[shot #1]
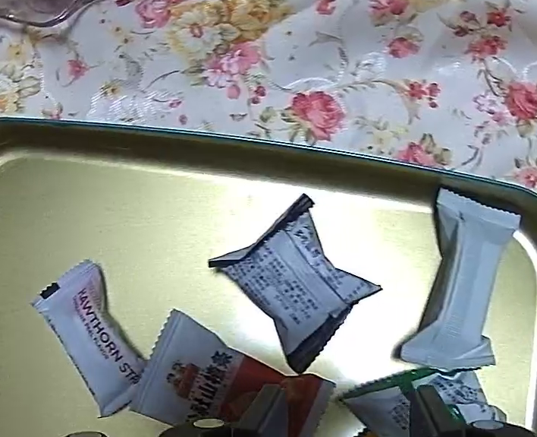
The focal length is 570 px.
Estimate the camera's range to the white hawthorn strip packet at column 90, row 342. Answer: around 23.8 centimetres
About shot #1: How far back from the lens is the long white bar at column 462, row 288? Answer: around 22.7 centimetres
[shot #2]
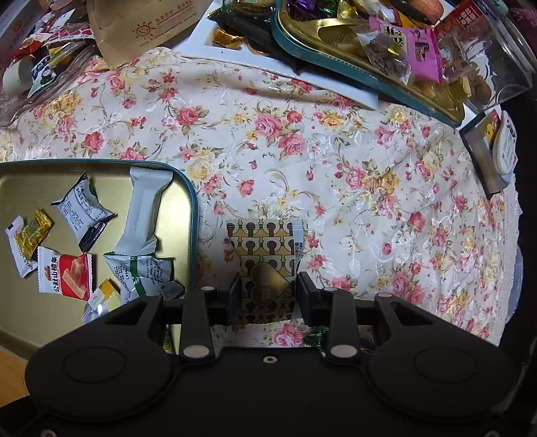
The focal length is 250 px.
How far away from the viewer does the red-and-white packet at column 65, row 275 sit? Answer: around 17.6 centimetres
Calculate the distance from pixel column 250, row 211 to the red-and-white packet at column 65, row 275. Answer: around 19.7 centimetres
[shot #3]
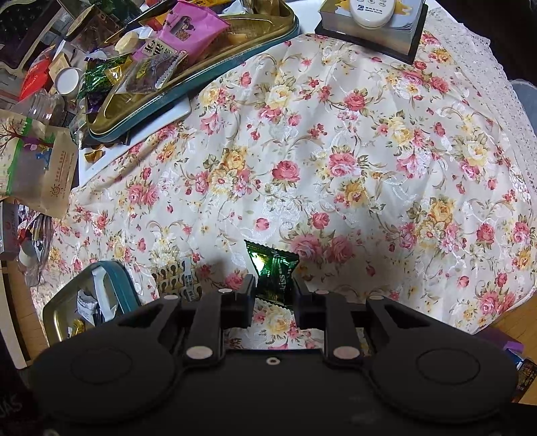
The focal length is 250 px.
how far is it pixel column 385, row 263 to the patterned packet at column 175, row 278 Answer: around 22.3 centimetres
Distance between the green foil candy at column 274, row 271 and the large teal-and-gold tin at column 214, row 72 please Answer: around 23.3 centimetres
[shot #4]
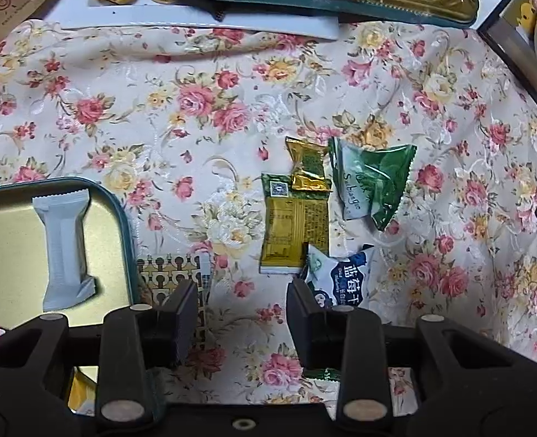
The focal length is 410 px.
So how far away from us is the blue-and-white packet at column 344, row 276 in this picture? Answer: around 27.8 centimetres
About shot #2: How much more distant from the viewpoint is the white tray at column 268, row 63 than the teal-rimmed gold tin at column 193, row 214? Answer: around 3.1 centimetres
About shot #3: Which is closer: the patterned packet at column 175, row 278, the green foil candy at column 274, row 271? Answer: the green foil candy
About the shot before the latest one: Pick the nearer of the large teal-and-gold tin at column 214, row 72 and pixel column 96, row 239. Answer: the large teal-and-gold tin at column 214, row 72
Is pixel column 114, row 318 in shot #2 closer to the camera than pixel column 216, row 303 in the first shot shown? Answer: yes
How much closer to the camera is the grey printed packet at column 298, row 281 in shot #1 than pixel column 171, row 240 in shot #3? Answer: 4.0 centimetres
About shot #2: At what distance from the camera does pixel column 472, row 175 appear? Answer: around 29.8 centimetres
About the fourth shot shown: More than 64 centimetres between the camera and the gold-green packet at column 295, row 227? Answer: no
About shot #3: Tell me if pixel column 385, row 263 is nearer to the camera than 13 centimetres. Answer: no
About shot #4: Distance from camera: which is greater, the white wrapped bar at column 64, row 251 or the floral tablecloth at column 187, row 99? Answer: the floral tablecloth
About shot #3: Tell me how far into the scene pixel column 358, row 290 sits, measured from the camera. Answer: around 22.1 centimetres
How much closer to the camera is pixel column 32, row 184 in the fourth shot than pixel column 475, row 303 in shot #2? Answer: 3.8 centimetres
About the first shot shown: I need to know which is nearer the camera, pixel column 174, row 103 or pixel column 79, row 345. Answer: pixel column 79, row 345
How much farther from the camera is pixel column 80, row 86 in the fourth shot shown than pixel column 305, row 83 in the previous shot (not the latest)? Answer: 4.0 centimetres
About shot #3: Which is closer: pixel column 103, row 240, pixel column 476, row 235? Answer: pixel column 476, row 235
